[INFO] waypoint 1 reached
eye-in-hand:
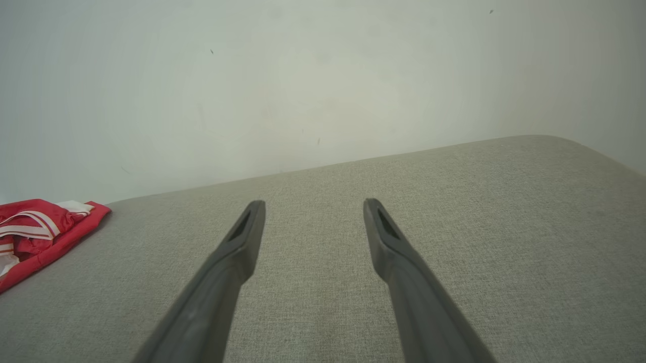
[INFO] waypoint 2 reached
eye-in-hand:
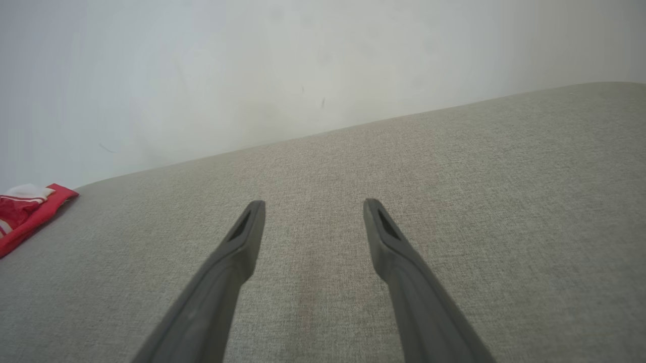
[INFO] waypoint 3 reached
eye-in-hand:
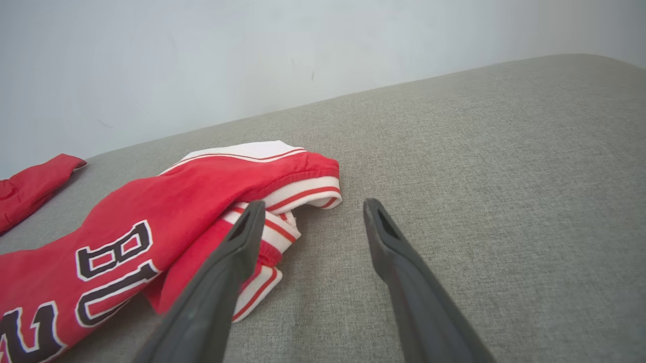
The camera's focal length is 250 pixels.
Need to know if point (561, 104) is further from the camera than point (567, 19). no
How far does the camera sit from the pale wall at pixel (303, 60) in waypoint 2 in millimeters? 440 millimetres
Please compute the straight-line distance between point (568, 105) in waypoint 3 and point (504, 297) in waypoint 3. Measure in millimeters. 215 millimetres
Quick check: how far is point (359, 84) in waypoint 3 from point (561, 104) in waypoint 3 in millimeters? 348 millimetres
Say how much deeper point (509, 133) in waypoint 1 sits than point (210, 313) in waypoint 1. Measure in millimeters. 480 millimetres
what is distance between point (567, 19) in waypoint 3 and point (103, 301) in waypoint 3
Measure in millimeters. 725 millimetres
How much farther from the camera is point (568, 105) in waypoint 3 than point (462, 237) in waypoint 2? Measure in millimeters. 74 millimetres
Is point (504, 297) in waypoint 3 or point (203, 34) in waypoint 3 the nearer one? point (504, 297) in waypoint 3
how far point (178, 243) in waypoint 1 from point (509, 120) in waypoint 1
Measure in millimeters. 668 millimetres
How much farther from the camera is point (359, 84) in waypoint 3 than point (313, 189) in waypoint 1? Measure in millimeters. 136 millimetres
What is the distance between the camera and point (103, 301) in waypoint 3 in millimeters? 137 millimetres
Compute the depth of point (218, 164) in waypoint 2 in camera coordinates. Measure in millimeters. 338 millimetres
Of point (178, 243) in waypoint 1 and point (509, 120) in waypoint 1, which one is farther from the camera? point (509, 120) in waypoint 1
